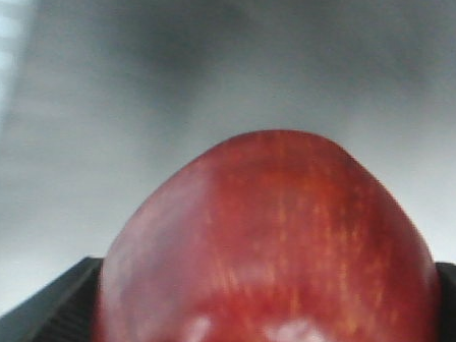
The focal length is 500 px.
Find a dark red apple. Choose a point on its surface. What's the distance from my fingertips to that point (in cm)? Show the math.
Where the fingertips would meet: at (273, 295), depth ~ 12.0 cm
Dark red apple: at (268, 299), depth ~ 8.3 cm
Ahead = object depth - fingertip depth = 8.3 - 12.0 = -3.7 cm
Right of the fingertips ~ -0.1 cm
Down from the fingertips ~ -0.9 cm
Distance = sqrt(ahead**2 + right**2 + down**2) = sqrt((-3.7)**2 + (-0.1)**2 + (-0.9)**2) = 3.8 cm
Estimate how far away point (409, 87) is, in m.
0.25
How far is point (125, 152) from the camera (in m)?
0.27
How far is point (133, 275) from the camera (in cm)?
9.4
